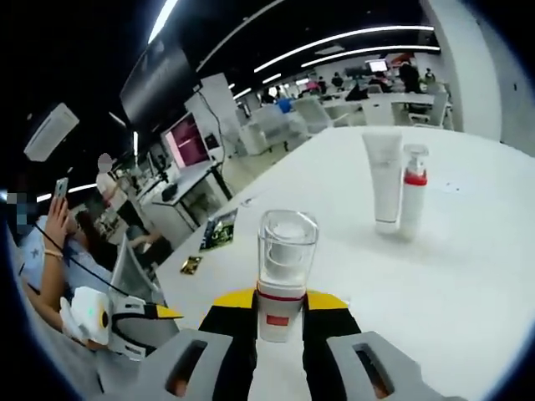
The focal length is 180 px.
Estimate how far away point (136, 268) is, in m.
0.529
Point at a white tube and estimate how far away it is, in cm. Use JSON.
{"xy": [383, 178], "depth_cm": 22.6}
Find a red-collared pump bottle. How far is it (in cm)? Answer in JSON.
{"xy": [411, 191], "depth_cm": 20.1}
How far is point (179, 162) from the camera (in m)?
0.794
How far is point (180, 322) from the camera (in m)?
0.275
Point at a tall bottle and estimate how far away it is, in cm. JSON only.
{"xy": [285, 271], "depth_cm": 8.3}
